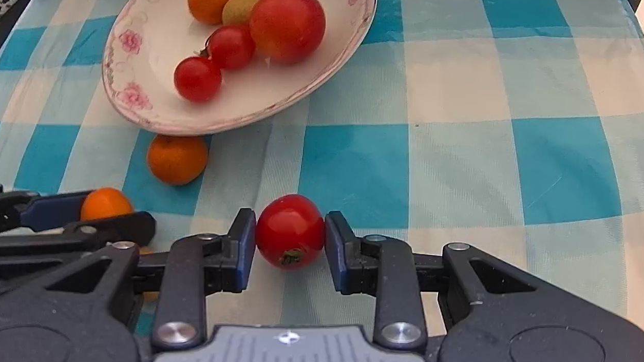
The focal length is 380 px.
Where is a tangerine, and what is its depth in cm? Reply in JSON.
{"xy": [177, 162], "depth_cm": 19.8}
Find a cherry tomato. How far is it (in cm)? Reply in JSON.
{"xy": [291, 224], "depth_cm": 13.5}
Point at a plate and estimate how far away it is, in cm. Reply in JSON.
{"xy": [154, 32], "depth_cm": 26.9}
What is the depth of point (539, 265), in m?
0.14
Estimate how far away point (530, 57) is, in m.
0.19
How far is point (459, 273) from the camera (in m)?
0.07
